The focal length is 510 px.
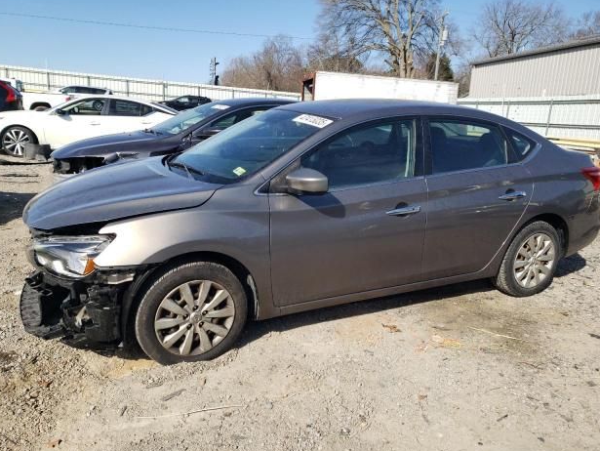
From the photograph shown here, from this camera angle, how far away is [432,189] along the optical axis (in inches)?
152

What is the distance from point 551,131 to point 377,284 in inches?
898

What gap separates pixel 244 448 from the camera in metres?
2.60

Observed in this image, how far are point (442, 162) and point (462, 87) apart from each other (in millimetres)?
63445

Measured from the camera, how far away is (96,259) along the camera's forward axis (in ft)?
9.66

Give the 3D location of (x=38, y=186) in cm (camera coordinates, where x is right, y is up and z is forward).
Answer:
(-437, 64, 854)

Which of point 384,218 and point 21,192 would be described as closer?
point 384,218

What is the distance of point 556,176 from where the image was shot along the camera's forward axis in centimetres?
451

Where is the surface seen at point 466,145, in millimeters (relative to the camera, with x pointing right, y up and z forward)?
(1369, 652, 4172)

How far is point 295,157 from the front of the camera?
3.48m

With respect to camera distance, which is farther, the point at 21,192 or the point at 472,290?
the point at 21,192

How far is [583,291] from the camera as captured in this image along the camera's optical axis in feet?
16.2

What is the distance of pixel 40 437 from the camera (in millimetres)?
2610

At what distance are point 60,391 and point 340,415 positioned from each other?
165 centimetres

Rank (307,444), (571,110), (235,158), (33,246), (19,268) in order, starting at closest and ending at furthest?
(307,444), (33,246), (235,158), (19,268), (571,110)

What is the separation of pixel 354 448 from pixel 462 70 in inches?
2526

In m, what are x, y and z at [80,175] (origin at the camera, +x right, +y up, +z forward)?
(-1.72, 0.39, 4.01)

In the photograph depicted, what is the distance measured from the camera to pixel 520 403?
10.0 ft

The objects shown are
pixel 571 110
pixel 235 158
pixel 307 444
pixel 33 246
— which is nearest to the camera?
pixel 307 444

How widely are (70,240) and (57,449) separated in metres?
1.16

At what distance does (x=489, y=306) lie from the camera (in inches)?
177

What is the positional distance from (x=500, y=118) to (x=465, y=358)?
2.17 m

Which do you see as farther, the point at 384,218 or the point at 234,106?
the point at 234,106
